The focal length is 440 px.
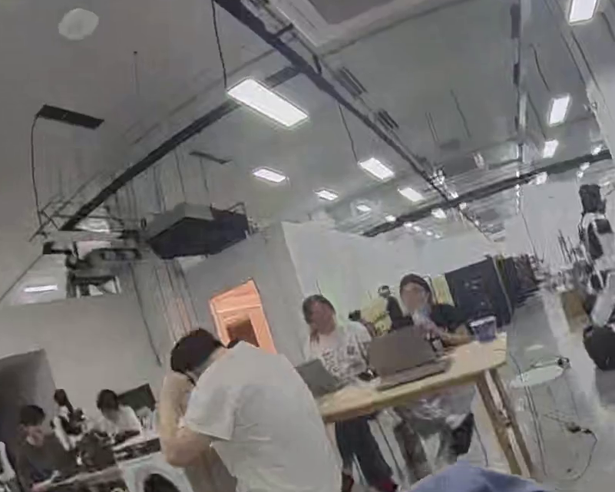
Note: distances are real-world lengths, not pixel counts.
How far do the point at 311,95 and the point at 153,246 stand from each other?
3320 mm

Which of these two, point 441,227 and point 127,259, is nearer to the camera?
point 127,259

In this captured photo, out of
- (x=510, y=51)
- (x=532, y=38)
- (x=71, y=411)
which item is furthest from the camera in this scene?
(x=510, y=51)

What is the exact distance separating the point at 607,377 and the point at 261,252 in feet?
19.066

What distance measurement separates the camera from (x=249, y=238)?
7.687m

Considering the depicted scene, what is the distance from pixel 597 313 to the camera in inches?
116.38

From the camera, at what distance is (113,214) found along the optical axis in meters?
7.423

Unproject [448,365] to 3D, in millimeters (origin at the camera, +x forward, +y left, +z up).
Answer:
(1730, -590, -504)

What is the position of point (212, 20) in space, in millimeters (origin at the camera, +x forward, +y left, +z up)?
(4984, 1296, 2730)

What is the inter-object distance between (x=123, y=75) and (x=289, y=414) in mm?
5649

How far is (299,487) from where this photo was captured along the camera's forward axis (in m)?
1.243

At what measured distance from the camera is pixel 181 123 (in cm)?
672.8

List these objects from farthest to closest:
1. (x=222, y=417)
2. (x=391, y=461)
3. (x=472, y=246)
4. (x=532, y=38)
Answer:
1. (x=472, y=246)
2. (x=532, y=38)
3. (x=391, y=461)
4. (x=222, y=417)

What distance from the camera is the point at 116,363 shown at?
691.9 cm

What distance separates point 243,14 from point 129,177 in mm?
2810

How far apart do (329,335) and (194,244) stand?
16.253 feet

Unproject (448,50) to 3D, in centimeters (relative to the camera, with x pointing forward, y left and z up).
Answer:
(656.1, -204.8, 328.7)

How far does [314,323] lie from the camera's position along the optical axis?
9.132 feet

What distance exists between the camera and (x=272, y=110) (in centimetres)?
455.3

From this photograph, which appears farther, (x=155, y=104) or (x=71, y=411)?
(x=155, y=104)

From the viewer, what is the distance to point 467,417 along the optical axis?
2.168m

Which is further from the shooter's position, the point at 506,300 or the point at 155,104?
the point at 506,300

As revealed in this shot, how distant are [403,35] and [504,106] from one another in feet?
9.449
